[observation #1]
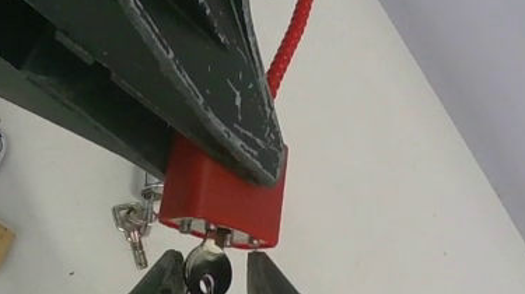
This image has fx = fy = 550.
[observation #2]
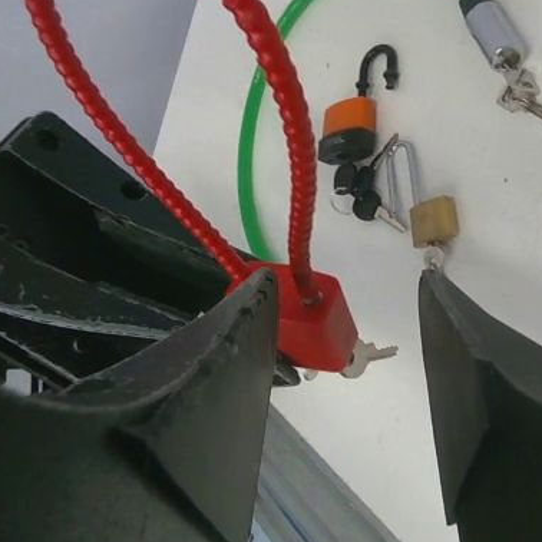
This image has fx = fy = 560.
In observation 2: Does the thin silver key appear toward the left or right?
right

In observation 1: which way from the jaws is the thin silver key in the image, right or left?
left

